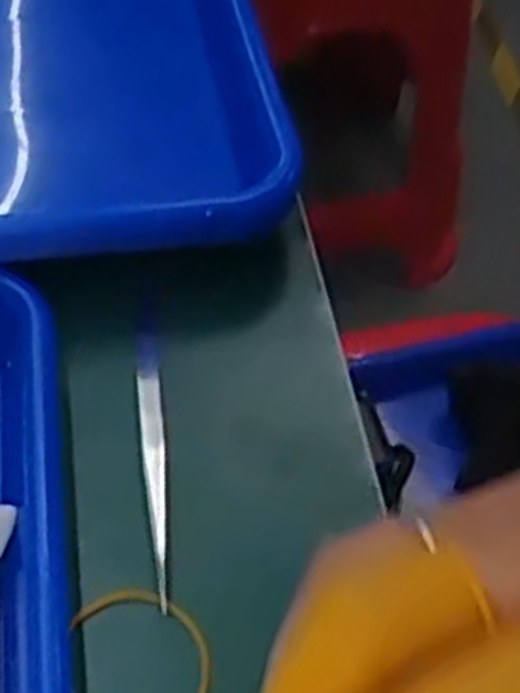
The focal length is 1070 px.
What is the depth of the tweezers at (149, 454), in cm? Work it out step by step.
Edge pixels: (143, 303), (166, 615)
True size across the view ~ 10.6 cm
Size in the image = sqrt((166 - 143)**2 + (615 - 303)**2) = 313 px
Distance from the camera = focal length * true size / size in the image = 1070 * 10.6 / 313 = 36.2 cm
